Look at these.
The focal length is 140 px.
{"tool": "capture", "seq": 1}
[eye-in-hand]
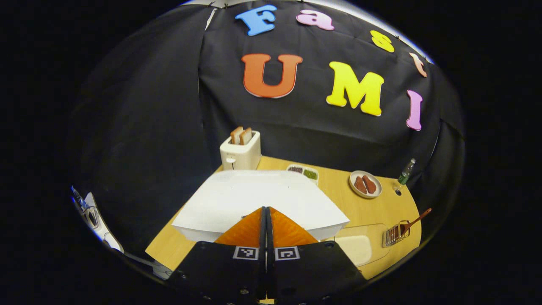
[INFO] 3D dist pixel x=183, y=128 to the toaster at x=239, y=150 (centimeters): 40.3
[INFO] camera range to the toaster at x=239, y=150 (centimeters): 44.8
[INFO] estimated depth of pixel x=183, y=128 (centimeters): 58.8
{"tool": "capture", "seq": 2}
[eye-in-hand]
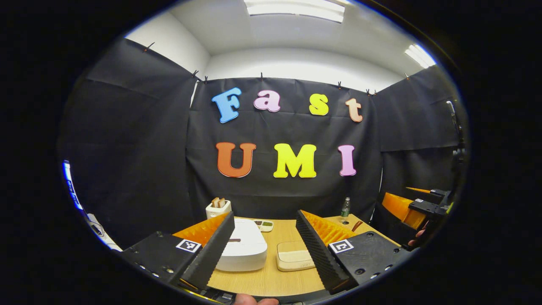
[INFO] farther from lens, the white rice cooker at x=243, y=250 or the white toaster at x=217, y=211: white toaster
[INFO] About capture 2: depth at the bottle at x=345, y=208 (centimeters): 70.1
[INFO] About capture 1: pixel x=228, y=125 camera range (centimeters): 72.1
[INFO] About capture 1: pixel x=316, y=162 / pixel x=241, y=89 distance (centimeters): 60.5
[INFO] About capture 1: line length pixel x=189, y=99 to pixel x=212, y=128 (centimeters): 24.2
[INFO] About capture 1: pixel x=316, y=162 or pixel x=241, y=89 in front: pixel x=241, y=89
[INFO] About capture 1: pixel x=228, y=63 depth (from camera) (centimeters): 52.8
